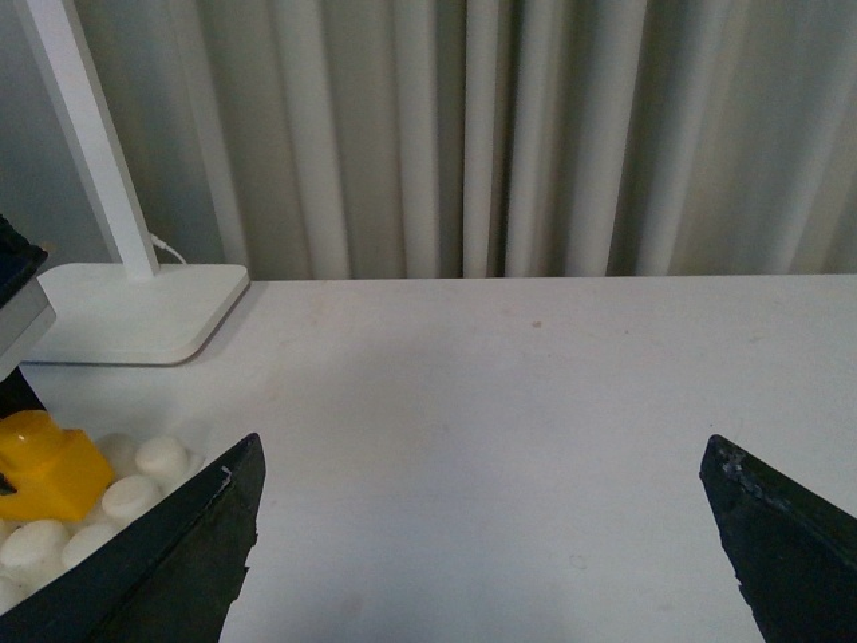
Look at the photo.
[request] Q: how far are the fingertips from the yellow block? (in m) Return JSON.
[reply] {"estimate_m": 0.24}
